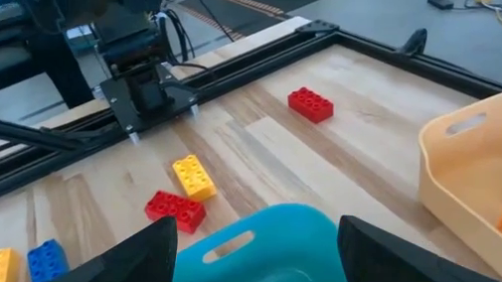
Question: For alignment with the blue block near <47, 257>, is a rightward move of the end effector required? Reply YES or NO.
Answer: NO

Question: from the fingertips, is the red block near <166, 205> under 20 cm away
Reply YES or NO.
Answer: NO

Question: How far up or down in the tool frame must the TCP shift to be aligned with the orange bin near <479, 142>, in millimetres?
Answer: In the tool frame, the vertical correction needed to align with the orange bin near <479, 142> is 27 mm down.

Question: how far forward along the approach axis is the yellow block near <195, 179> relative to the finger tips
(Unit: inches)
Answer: The yellow block near <195, 179> is 10.5 in ahead.

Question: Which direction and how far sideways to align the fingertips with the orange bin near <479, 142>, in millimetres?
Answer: From here, 244 mm right.

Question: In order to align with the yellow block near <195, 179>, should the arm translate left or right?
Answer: Looks like left.

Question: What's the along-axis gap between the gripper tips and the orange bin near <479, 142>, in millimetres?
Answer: Something like 220 mm.

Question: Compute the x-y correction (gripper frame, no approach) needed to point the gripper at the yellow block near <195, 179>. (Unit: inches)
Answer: Move the gripper 2.0 in left and 3.4 in down.

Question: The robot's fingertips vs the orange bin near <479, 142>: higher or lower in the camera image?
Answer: The robot's fingertips are lower in the camera image.

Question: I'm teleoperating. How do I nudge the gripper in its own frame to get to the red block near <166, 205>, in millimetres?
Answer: Measured from the fingertips in the end effector's frame, the red block near <166, 205> lies 82 mm left, 105 mm down and 234 mm forward.

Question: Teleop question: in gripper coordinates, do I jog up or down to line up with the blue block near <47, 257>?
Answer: In the end effector's frame, the vertical direction toward the blue block near <47, 257> is down.

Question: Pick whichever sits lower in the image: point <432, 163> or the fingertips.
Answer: The fingertips are lower in the image.

